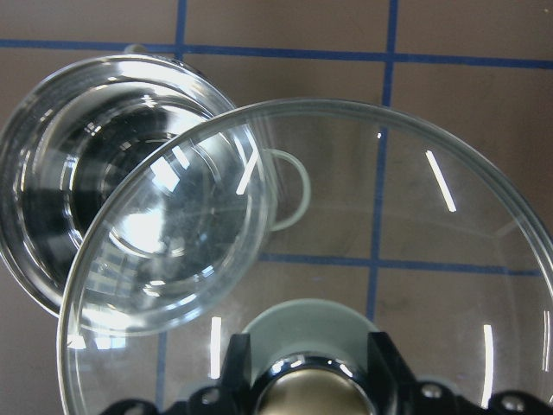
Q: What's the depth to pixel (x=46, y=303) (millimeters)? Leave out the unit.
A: 346
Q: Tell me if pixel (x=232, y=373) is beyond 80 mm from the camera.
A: Yes
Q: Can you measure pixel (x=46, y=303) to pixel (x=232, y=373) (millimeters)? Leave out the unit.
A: 293
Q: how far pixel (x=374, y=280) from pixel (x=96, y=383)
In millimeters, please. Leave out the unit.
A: 337
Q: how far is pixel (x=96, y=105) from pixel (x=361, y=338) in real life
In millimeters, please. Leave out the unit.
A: 330
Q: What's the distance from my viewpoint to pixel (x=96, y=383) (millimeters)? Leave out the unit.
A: 199
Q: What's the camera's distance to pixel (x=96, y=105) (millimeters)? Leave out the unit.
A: 368
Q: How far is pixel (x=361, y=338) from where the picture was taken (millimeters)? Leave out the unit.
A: 147
